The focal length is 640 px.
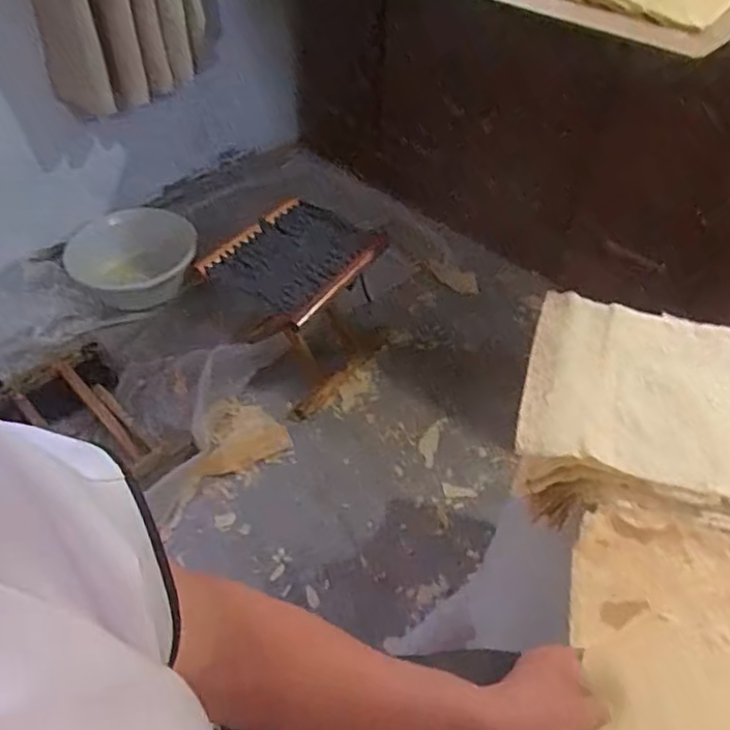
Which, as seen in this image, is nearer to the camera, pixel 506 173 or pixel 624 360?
pixel 624 360

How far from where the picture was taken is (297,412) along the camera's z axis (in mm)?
1357

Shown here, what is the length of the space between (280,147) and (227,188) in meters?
0.28

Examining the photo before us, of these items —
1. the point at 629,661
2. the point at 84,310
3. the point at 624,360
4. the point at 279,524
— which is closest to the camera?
the point at 629,661

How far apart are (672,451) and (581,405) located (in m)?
0.11

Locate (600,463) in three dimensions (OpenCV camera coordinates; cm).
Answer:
(25.6, 10.7, 69.6)

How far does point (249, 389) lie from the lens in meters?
1.38

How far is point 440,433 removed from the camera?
1366 mm

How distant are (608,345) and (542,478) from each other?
187 millimetres

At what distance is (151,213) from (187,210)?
1.346 feet

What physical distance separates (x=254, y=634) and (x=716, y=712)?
412 millimetres

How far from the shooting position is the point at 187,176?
6.217 ft

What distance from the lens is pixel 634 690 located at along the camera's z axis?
54.0 centimetres

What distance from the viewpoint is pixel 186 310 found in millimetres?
1452

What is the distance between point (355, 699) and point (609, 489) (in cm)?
39.6

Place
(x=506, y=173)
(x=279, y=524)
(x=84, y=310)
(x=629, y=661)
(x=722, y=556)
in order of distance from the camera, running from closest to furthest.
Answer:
(x=629, y=661) → (x=722, y=556) → (x=279, y=524) → (x=506, y=173) → (x=84, y=310)

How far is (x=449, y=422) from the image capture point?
1399 mm

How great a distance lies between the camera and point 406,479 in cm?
127.7

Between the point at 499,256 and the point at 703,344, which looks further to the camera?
the point at 499,256

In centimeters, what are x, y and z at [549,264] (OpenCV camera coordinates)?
(47.8, -26.0, 165.3)

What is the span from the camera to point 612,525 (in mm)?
648

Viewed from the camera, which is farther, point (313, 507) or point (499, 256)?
point (499, 256)

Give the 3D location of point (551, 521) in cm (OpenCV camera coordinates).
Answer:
(22.3, 18.7, 76.3)
